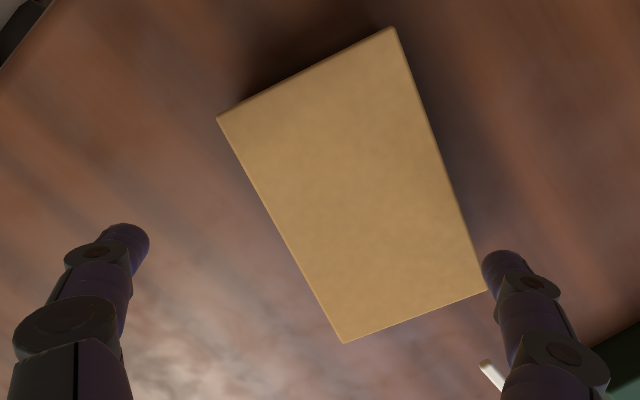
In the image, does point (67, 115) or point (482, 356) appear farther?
point (482, 356)

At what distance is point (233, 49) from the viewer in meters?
0.158

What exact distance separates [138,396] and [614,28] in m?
0.342

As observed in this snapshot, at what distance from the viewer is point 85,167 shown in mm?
177

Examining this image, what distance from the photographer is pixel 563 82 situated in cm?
16.2

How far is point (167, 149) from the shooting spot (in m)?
0.173

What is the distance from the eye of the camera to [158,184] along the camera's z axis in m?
0.180

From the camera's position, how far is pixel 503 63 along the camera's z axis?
159 millimetres

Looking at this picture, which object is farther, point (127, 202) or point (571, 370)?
point (127, 202)

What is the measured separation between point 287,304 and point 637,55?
21.8 centimetres

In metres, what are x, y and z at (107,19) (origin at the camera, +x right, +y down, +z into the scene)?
(-0.097, -0.082, 0.154)

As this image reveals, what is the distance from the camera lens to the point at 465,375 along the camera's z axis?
0.726ft

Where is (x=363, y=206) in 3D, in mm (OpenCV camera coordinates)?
(19, 3, 151)

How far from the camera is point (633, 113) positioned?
166mm

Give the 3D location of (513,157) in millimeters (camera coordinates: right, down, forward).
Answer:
(100, -22, 174)

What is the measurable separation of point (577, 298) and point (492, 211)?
0.082 m

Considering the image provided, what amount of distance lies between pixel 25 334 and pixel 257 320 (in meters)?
0.145

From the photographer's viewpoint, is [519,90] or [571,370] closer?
[571,370]

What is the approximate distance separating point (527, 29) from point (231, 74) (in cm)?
13.9

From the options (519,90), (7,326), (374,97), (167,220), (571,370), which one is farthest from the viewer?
(7,326)

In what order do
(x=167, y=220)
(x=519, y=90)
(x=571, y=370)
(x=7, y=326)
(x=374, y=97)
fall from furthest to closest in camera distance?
1. (x=7, y=326)
2. (x=167, y=220)
3. (x=519, y=90)
4. (x=374, y=97)
5. (x=571, y=370)

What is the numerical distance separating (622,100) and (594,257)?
0.284ft

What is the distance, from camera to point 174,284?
0.655 ft
